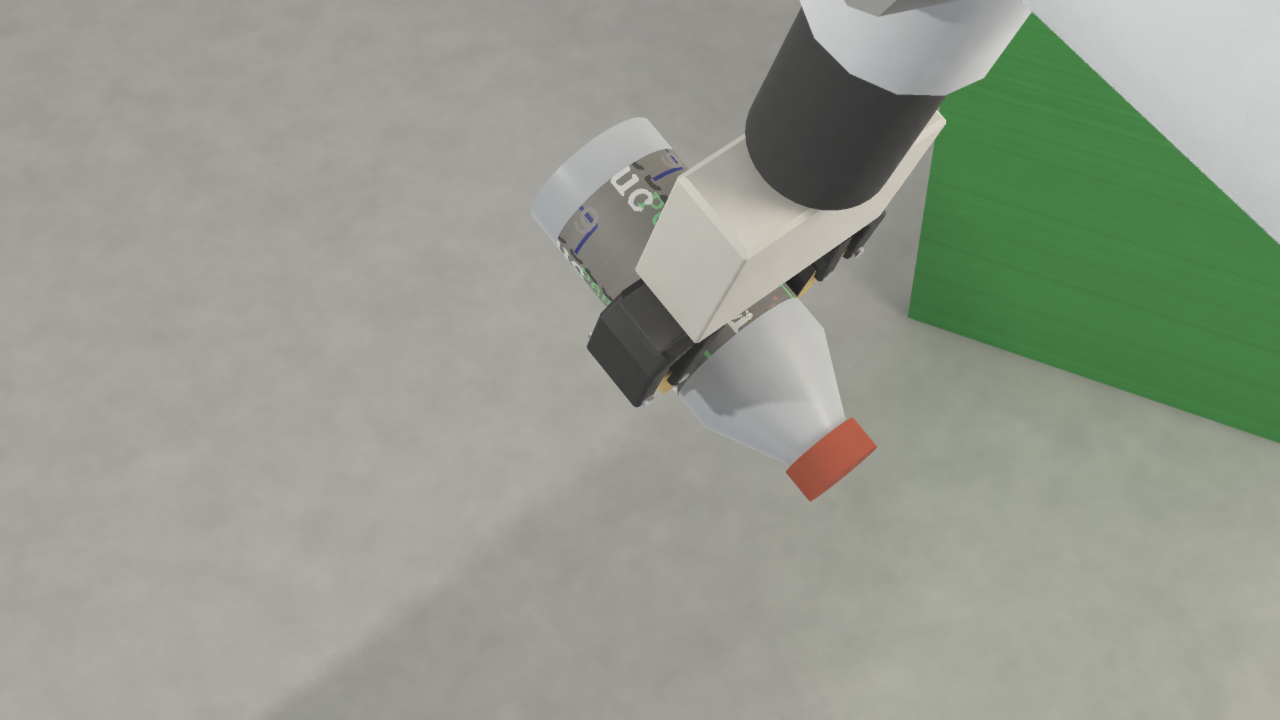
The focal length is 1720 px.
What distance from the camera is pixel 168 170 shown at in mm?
2225

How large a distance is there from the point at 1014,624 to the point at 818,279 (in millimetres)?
1216

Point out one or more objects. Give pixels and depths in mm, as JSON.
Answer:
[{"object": "bottle", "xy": [755, 353], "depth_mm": 572}]

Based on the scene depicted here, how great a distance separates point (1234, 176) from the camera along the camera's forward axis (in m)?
0.26

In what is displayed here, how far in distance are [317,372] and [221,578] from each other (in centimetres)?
29.8

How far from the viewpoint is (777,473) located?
73.55 inches

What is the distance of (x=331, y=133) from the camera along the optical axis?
227.6 centimetres

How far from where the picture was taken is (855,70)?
1.346 ft

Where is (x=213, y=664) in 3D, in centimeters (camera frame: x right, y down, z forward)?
(-42.2, 30.2, 170.2)

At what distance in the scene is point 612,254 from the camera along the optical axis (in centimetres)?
58.6

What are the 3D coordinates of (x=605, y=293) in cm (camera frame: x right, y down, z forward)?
(-1.2, -2.3, 59.6)

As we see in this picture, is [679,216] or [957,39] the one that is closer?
[957,39]

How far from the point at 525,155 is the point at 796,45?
1.82m

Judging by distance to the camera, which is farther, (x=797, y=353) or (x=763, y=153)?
(x=797, y=353)

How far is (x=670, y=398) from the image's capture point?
6.382 feet

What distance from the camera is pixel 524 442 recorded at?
190.1 centimetres

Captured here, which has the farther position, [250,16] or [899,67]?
[250,16]

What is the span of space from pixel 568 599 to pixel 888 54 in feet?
4.58
